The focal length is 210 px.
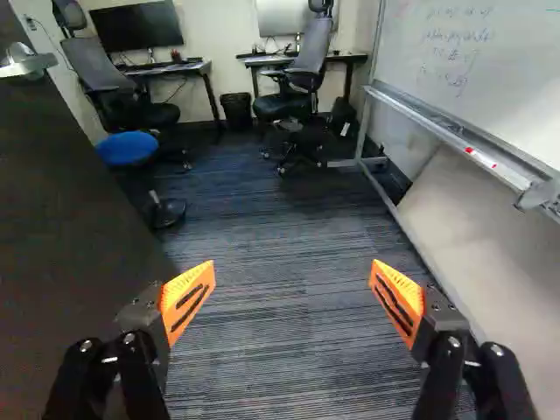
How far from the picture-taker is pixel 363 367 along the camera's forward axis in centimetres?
82.7

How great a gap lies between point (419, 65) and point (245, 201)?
1305 millimetres

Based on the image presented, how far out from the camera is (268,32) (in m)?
2.172

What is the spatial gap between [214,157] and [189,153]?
0.362 m

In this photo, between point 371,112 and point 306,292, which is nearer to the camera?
point 306,292

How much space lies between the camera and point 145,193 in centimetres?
177.4

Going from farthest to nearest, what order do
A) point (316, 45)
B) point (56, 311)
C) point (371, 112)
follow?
point (371, 112) → point (316, 45) → point (56, 311)

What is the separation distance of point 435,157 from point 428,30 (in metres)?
0.582

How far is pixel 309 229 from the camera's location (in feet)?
4.534

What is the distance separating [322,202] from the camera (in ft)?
5.182

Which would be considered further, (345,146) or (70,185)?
(345,146)

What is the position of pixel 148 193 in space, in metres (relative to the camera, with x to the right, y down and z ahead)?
(-1.189, -0.216, 1.775)

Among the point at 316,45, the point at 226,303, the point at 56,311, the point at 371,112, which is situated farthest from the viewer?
the point at 371,112

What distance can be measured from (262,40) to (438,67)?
2178mm

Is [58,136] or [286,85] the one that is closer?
[58,136]

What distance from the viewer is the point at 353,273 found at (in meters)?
1.133

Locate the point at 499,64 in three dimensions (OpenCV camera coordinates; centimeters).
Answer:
(63.9, -46.7, 59.5)

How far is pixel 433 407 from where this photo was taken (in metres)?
0.076

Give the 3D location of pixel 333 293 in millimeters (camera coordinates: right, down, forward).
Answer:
(235, 379, 1056)

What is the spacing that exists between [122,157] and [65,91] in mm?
1686

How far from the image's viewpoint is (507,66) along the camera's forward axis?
0.573 metres

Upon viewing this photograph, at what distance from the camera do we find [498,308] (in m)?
0.771

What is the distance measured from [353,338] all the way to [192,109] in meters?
3.097
